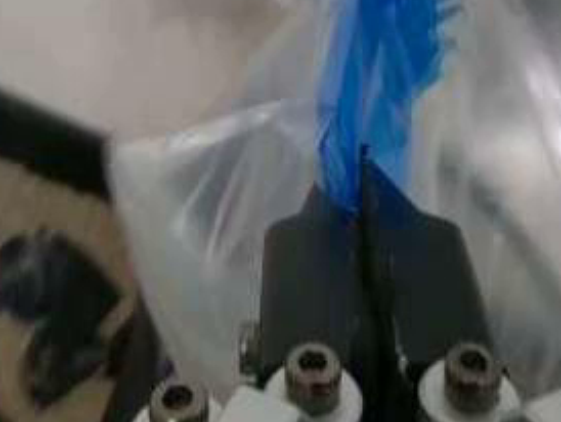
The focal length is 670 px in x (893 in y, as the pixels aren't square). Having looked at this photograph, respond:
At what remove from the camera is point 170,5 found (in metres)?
0.400

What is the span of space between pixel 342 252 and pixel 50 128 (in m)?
0.439

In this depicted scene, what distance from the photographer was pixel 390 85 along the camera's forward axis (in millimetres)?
136

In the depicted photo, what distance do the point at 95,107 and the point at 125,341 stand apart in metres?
0.134

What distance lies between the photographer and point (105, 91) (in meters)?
0.494

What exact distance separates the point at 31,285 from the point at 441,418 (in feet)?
1.474

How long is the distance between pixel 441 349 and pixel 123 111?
439 millimetres

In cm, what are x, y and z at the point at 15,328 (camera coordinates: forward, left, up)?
(47.0, 18.5, -6.2)

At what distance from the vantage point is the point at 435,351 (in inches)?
3.77

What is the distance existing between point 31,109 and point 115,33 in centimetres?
8.8

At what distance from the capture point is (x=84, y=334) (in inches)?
19.41

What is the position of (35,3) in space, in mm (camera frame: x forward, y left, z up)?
(449, 164, 104)

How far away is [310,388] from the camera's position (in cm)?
8.9

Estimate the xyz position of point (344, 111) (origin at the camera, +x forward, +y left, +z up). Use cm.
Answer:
(13.2, -1.3, 1.5)

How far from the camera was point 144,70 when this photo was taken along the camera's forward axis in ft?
1.587

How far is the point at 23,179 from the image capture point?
524mm

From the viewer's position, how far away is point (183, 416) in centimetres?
8.7
